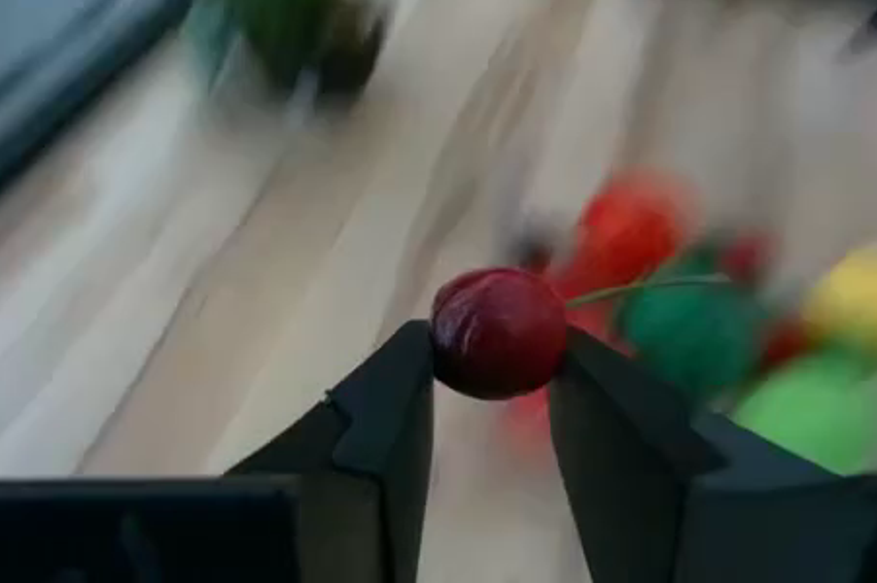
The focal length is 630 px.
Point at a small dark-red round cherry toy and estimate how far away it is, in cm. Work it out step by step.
Location: (498, 331)
Endpoints: (476, 270), (524, 396)
Size in the image = √((524 − 476)² + (396 − 270)²) = 135 px
Actual size ≈ 2.1 cm
Distance = focal length × actual size / size in the image = 630 × 2.1 / 135 = 9.8 cm
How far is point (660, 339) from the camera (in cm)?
25.7
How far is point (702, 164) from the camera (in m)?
0.393
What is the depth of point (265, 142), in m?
0.386
